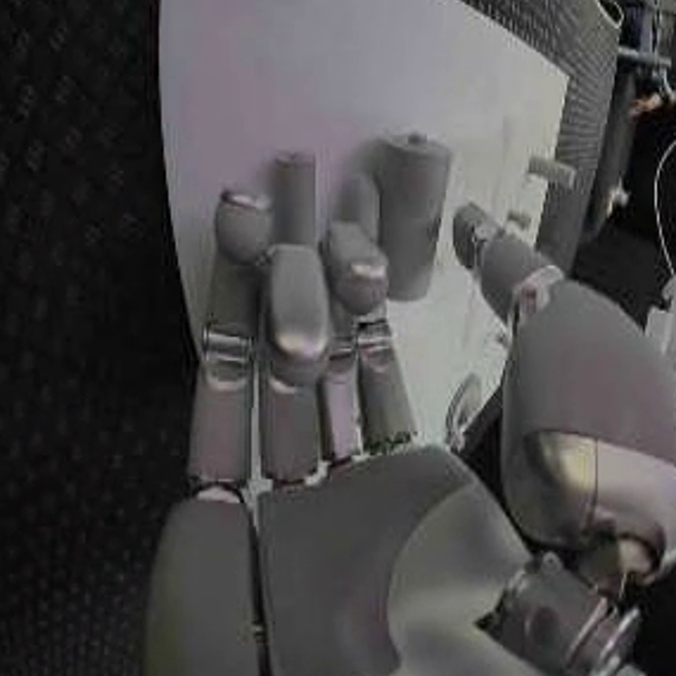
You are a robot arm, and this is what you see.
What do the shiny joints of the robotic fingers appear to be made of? Apparently metal.
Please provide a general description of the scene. A grey robotic hand with jointed fingers is extended over a pale, flat board on which grey, roughly cylindrical objects are visible. The surroundings are dark and textured, with some indistinct equipment and a thin white cable along the right side.
From where this photo was taken, how far away is the point at column 413, row 205, in inches? Digits only. 4.8
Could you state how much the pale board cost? The price of the board cannot be determined from the photo.
